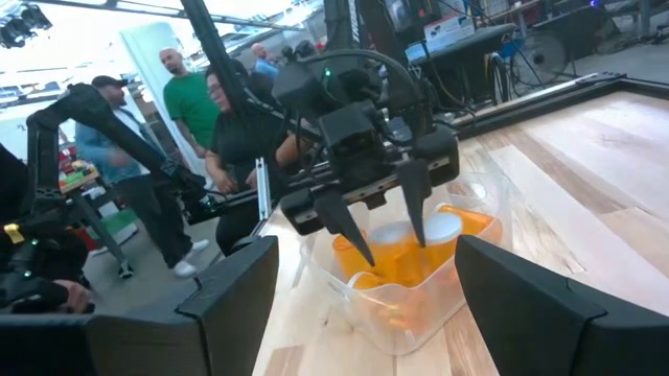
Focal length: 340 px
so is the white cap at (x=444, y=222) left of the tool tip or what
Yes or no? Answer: no
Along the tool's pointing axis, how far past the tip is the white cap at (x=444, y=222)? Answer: 18.8 cm
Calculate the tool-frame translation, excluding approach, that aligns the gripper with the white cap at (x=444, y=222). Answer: 8.9 cm right / 8.2 cm down
